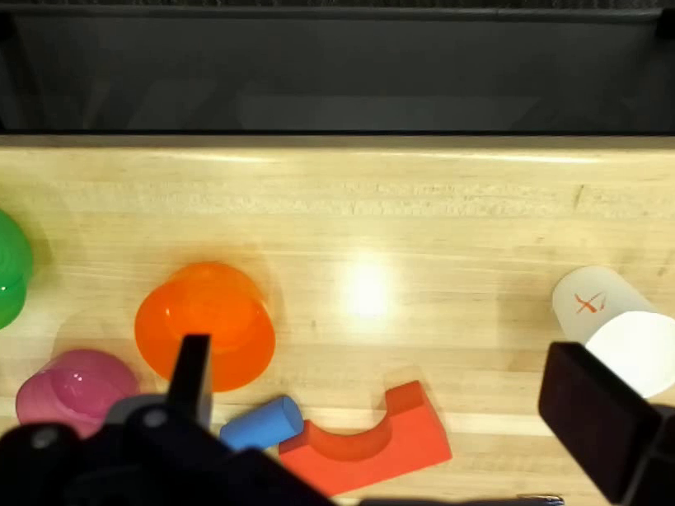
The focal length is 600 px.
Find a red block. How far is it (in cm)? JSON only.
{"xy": [339, 463], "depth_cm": 58.2}
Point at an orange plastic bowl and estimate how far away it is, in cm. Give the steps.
Position in the image: (207, 302)
Endpoints: (167, 281), (248, 382)
Span in the image = √((248 − 167)² + (382 − 281)²) = 129 px
Real span ≈ 11.1 cm
Distance from the camera = focal length × real span / span in the image = 600 × 11.1 / 129 = 51.6 cm
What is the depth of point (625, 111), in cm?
136.5
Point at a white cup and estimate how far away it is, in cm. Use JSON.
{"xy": [639, 341], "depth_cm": 42.6}
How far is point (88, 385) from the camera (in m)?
0.56
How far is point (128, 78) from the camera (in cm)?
138.9
